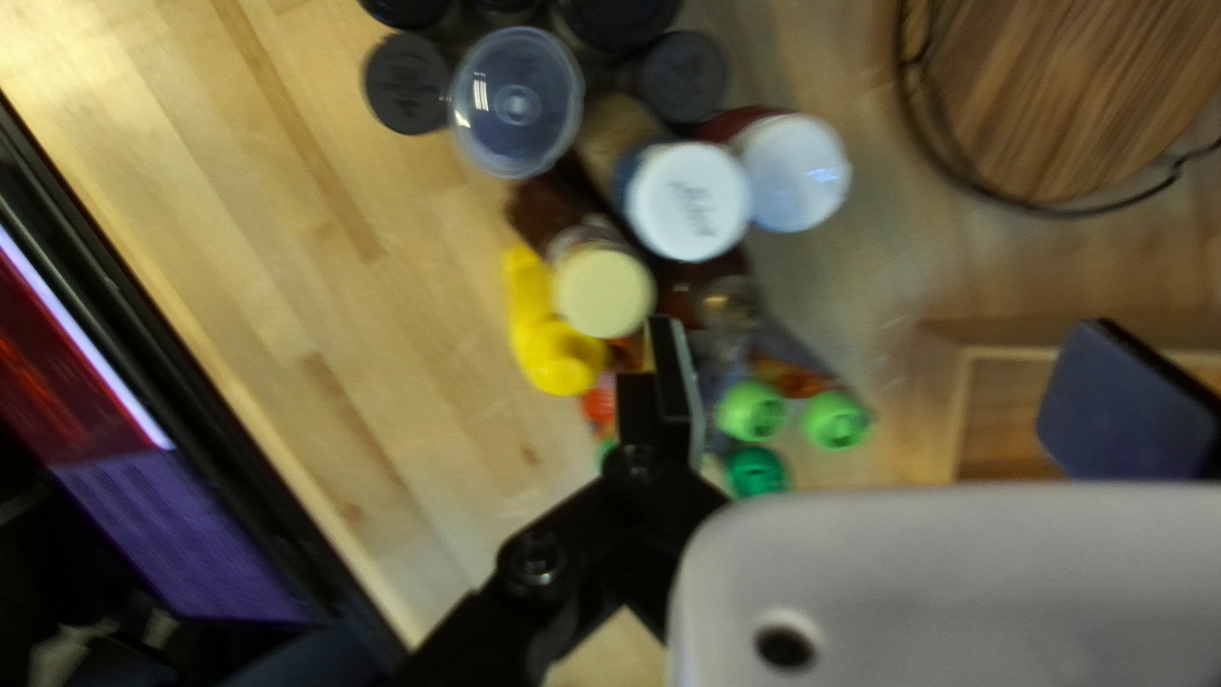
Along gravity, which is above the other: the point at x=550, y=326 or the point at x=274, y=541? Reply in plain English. The point at x=550, y=326 is higher.
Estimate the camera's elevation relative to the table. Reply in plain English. It's 17.3 inches up.
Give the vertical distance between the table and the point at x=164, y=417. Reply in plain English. Its height is 0.8 inches.
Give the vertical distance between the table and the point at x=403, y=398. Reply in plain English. Its height is 0.0 inches.
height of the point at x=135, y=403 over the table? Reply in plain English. It's 0.6 inches up.
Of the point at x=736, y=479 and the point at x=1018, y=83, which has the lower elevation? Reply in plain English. The point at x=1018, y=83 is lower.
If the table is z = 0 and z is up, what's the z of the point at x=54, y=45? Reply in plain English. It's 0.0 inches up.
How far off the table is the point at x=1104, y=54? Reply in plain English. It's 1.0 inches up.
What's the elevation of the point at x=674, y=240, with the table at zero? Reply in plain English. Its height is 8.3 inches.
